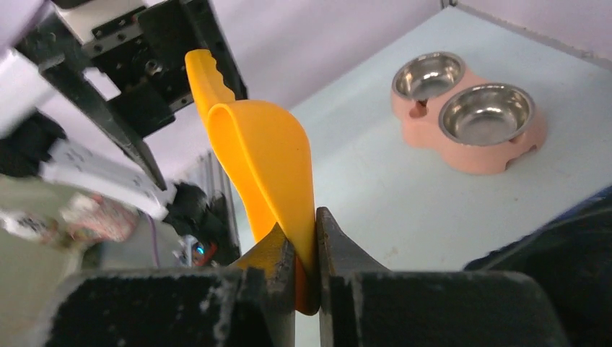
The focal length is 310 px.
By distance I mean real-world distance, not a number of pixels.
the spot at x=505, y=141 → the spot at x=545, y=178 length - 7.6 centimetres
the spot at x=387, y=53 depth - 78.8 centimetres
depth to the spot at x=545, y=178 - 43.7 centimetres
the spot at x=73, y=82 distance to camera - 23.5 centimetres
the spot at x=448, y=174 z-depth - 51.3 centimetres
